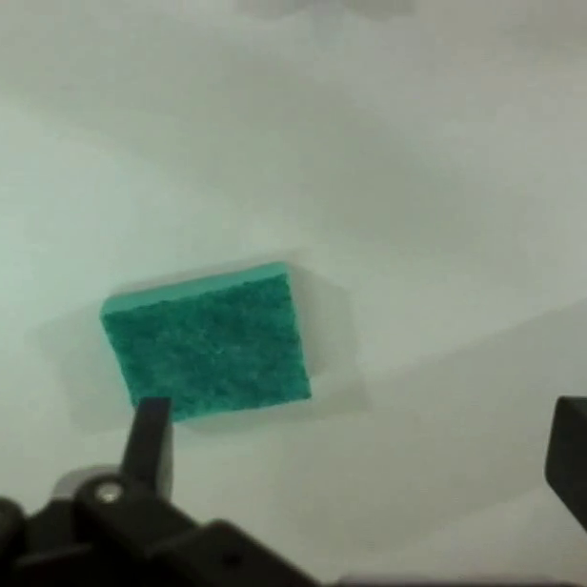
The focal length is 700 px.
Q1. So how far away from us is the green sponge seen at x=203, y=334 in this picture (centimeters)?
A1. 30.6

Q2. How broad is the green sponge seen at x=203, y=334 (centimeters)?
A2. 8.0

